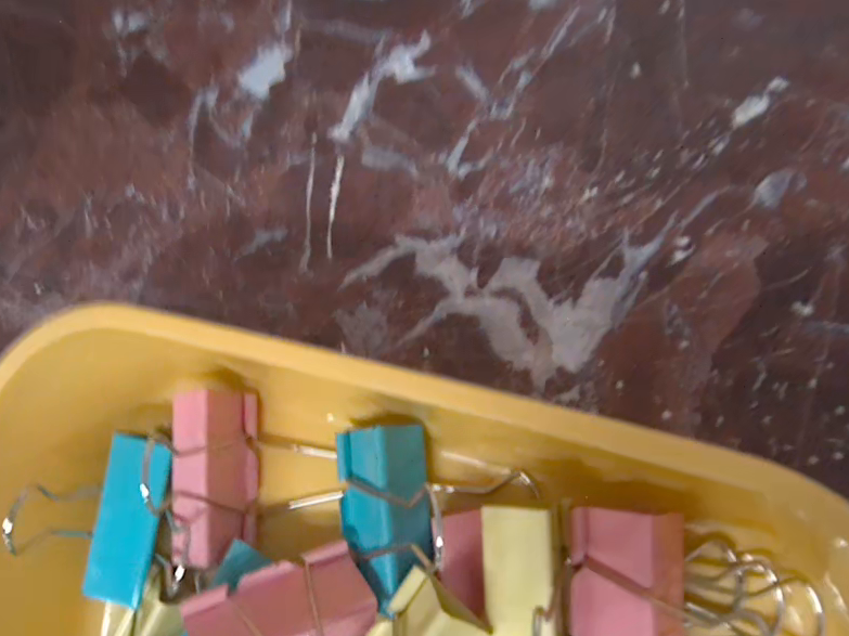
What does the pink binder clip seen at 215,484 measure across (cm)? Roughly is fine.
~3 cm
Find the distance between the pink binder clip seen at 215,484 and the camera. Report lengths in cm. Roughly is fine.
~22 cm
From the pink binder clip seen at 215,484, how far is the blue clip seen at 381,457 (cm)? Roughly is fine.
~5 cm
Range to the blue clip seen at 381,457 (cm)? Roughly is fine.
~21 cm
